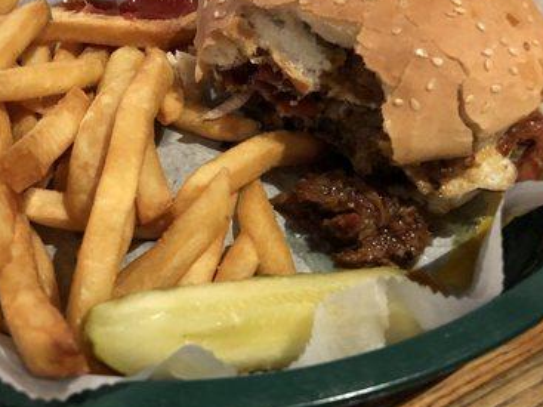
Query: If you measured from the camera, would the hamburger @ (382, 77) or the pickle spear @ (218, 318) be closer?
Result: The pickle spear
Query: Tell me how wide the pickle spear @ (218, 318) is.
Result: About 2.3 centimetres
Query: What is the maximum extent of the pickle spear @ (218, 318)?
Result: About 9.1 centimetres
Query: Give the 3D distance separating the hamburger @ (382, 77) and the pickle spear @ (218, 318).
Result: About 10.4 centimetres
